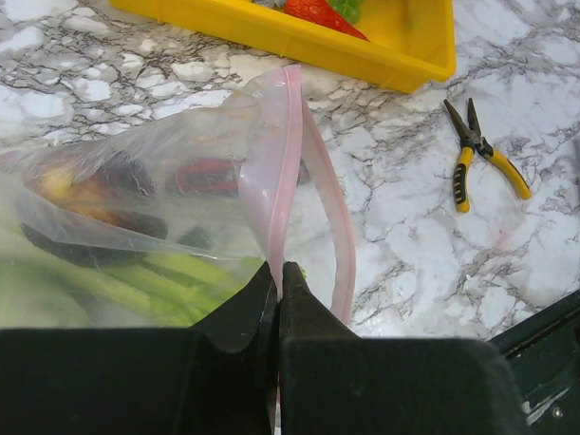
The surface at [135, 273] has a depth from the camera of 271 mm.
The range from the camera to the surface at [170, 73] is 366 mm.
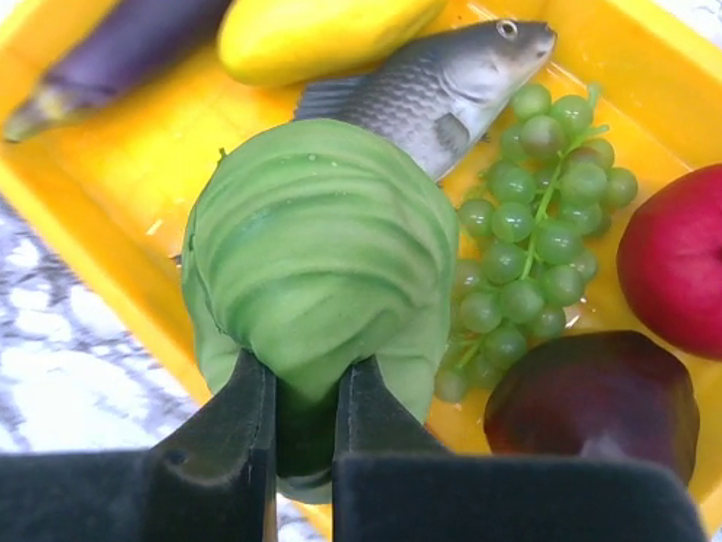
The surface at [620, 445] has a depth from the camera of 203 mm.
The range from the camera to the surface at [639, 394] is 212 mm.
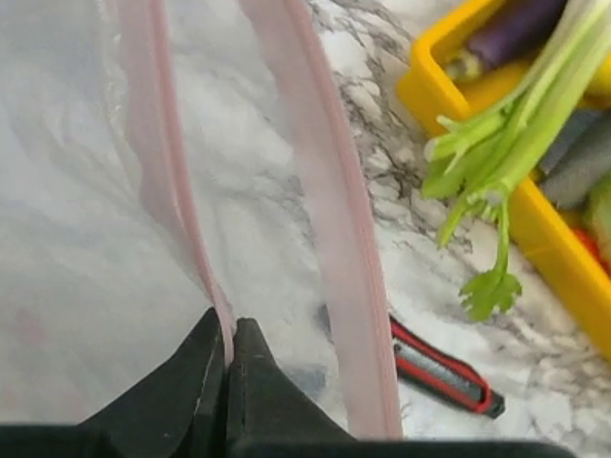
The surface at [467, 269] has a depth from the camera of 493 mm.
The range from the camera to the surface at [126, 288] is 397 mm.
